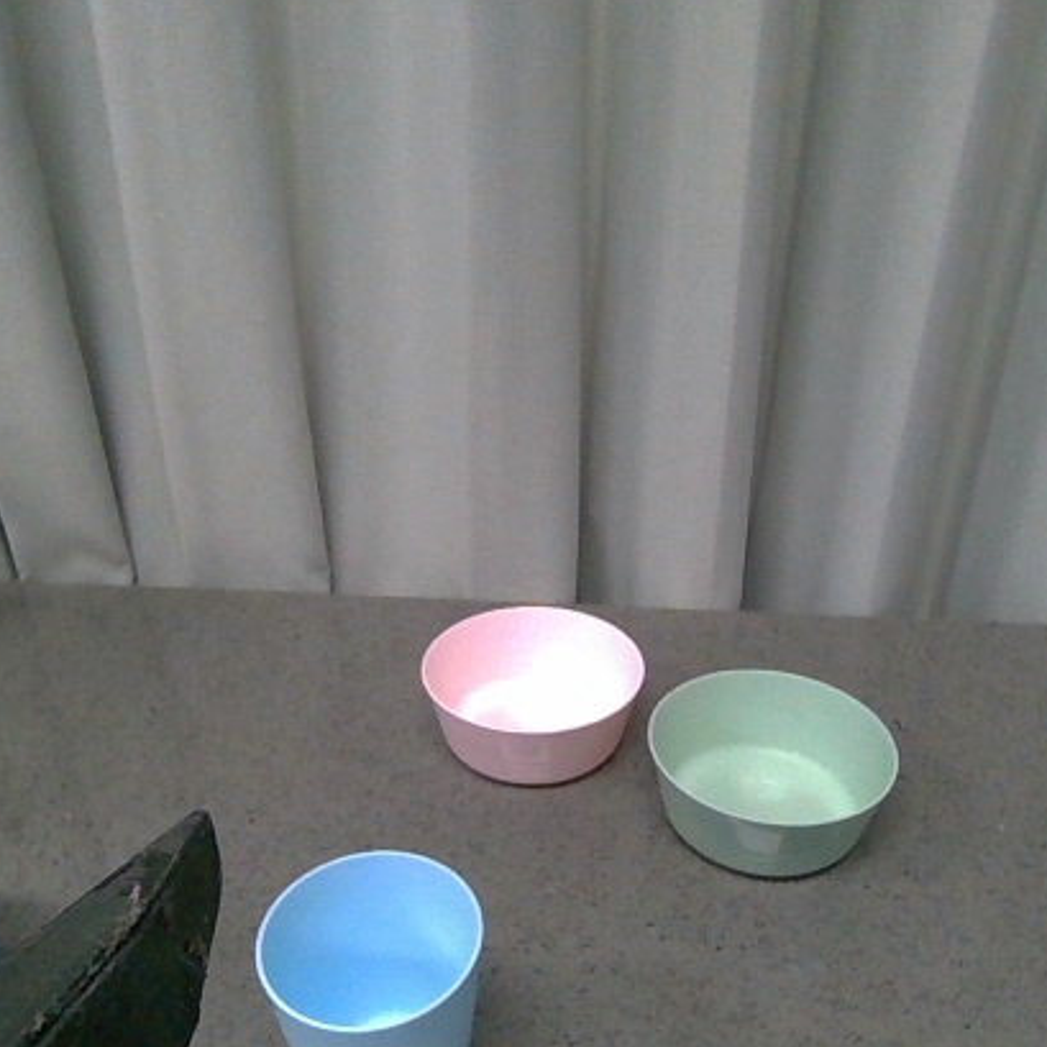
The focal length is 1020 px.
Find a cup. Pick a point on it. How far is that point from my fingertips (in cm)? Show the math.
Where the fingertips would meet: pixel (614, 840), depth ≈ 10.0 cm
Cup: pixel (369, 943), depth ≈ 39.1 cm
Ahead = object depth - fingertip depth = 39.1 - 10.0 = 29.1 cm
Right of the fingertips ≈ -7.1 cm
Down from the fingertips ≈ 10.5 cm
Straight-line distance = √(ahead² + right² + down²) = √(29.1² + (-7.1)² + 10.5²) = 31.7 cm
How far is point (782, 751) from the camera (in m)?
0.543
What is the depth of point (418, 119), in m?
0.548
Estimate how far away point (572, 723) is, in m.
0.581
